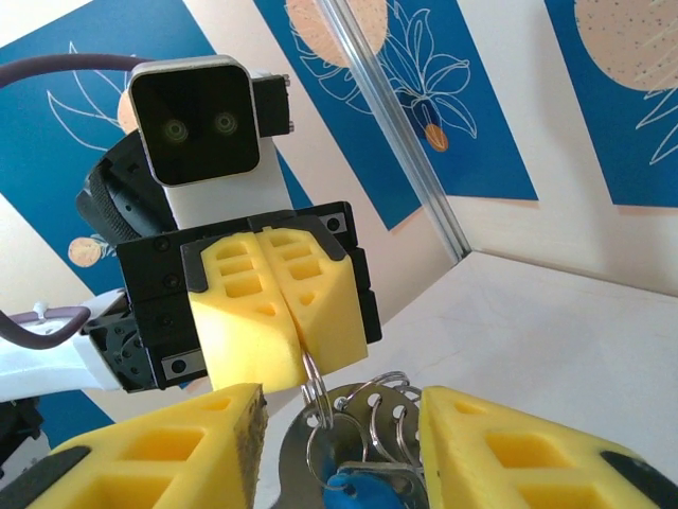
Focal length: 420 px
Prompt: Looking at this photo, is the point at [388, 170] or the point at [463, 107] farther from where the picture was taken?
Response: The point at [388, 170].

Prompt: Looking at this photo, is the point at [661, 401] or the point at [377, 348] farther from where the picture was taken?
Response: The point at [377, 348].

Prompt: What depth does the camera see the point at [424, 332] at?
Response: 75.8 centimeters.

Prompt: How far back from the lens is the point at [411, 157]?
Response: 86.7 centimeters.

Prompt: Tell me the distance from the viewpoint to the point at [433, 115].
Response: 75.4 centimeters.

